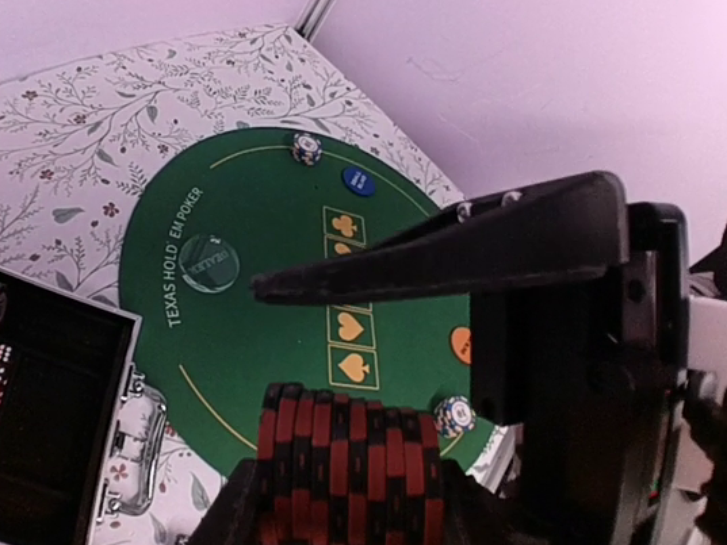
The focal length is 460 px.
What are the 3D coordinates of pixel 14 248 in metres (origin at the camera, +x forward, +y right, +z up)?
(0.331, -0.312, 0.018)

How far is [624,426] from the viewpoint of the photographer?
8.9 cm

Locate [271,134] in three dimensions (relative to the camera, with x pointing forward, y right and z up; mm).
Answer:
(574, -120, 179)

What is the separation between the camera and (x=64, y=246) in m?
0.36

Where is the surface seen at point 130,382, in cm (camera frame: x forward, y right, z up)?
(31.9, -17.8, -8.7)

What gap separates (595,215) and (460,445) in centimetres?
44.7

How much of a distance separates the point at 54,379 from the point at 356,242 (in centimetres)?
36.5

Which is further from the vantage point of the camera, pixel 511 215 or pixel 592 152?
pixel 592 152

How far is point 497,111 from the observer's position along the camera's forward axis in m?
0.70

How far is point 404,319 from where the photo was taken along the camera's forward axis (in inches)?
20.80

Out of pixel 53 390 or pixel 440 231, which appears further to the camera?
pixel 53 390

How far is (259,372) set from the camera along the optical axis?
0.41m

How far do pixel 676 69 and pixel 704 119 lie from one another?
8.4cm

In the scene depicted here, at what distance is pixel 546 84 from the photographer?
2.069 feet

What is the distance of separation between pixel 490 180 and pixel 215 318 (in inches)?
21.27

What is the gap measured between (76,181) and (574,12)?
0.68 metres

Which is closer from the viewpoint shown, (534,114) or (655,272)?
(655,272)

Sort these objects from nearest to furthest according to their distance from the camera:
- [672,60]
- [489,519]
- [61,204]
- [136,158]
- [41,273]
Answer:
[489,519]
[41,273]
[61,204]
[136,158]
[672,60]

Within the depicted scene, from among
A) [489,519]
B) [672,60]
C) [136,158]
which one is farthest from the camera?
[672,60]

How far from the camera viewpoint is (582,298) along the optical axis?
0.11 meters

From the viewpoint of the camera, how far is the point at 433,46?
0.70 m

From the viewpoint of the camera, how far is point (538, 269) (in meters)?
0.09

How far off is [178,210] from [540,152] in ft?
1.81
